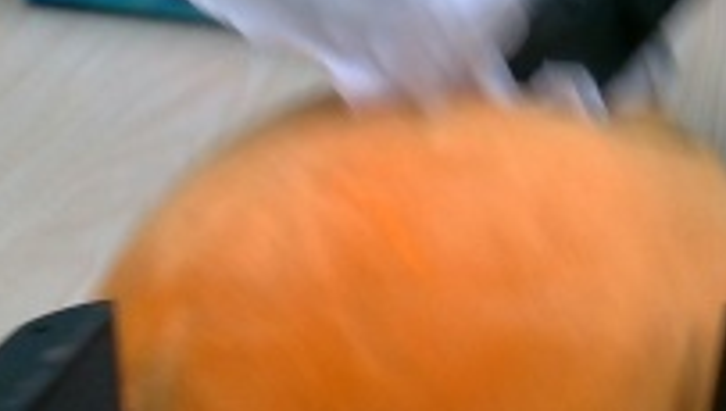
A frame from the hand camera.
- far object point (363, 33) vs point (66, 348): Point (363, 33).
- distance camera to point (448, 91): 130 millimetres.
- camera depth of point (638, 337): 87 millimetres.
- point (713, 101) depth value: 321 millimetres.
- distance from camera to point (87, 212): 248 millimetres.
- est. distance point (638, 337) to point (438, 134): 45 millimetres.
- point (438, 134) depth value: 117 millimetres.
